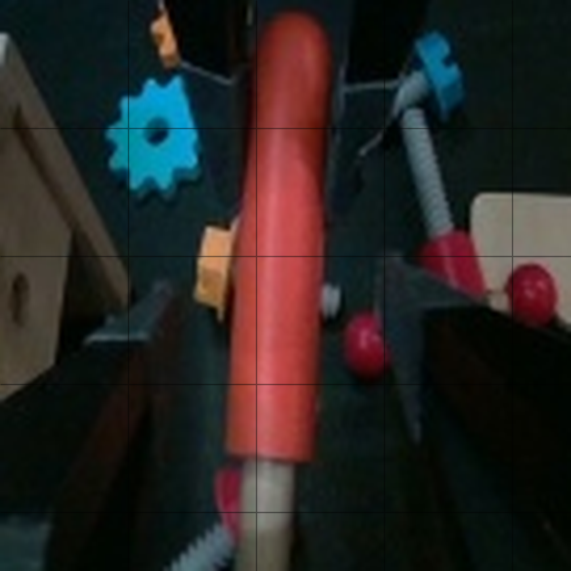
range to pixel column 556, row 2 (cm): 28.2
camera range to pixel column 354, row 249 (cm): 25.7
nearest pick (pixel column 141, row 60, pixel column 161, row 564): pixel column 161, row 564
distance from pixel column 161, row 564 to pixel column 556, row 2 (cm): 23.5
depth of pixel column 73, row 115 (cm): 29.3
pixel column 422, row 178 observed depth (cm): 25.0
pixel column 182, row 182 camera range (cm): 27.4
